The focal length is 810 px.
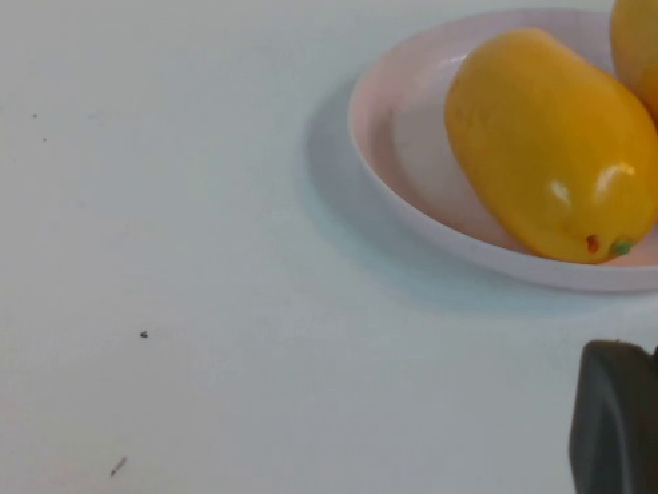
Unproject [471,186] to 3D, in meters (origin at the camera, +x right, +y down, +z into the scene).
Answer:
(0.054, -0.023, 0.308)

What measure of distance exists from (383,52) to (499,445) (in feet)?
0.650

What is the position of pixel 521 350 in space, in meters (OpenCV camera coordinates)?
(0.064, 0.034, 0.270)

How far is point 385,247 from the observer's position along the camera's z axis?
306 mm

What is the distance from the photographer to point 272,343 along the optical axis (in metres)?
0.274

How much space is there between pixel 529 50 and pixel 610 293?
94mm

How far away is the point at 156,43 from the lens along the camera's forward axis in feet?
1.377

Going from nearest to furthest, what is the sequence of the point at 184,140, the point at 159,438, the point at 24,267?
the point at 159,438, the point at 24,267, the point at 184,140

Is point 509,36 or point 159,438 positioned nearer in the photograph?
point 159,438

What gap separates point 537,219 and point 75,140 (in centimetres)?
20.6

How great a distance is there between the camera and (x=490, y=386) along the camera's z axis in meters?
0.259

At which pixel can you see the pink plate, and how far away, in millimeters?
(383,132), 350 millimeters

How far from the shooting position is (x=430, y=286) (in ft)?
0.957

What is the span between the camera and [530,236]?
0.903 feet

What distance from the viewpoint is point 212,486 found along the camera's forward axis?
0.774ft

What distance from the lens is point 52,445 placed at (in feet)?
0.812

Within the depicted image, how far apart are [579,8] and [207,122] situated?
0.191m

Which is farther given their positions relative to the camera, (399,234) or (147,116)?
(147,116)
